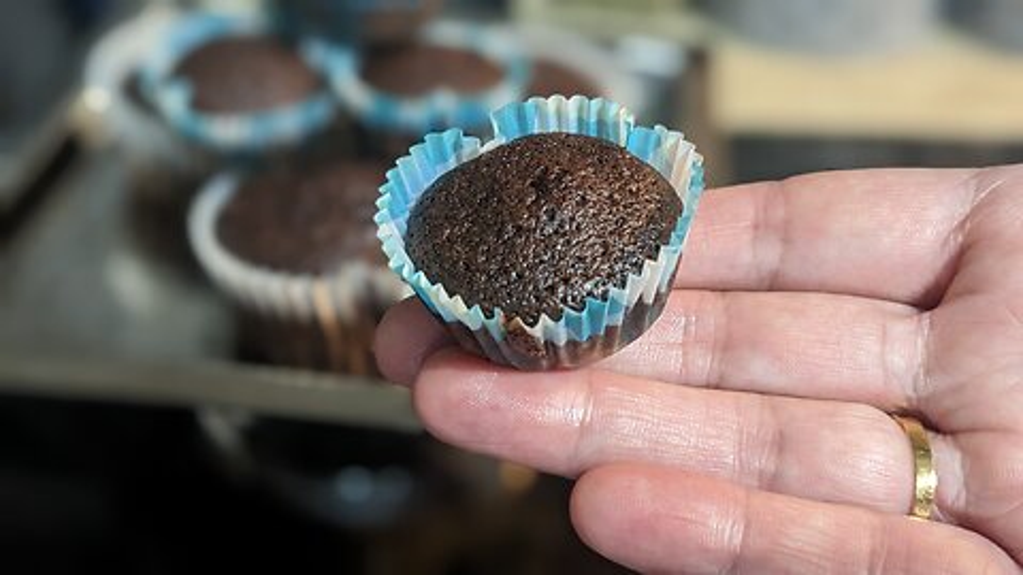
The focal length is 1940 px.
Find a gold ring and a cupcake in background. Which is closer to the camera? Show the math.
Gold ring: at (919, 467), depth ≈ 31.0 cm
Cupcake in background: at (299, 260), depth ≈ 41.1 cm
Comparison: 31.0 < 41.1
Closer: gold ring
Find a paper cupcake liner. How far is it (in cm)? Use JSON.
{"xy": [572, 322], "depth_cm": 29.8}
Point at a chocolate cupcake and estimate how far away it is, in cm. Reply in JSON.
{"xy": [544, 228], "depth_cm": 30.7}
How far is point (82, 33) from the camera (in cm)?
51.5
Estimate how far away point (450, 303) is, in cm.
29.7
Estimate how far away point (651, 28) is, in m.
0.518
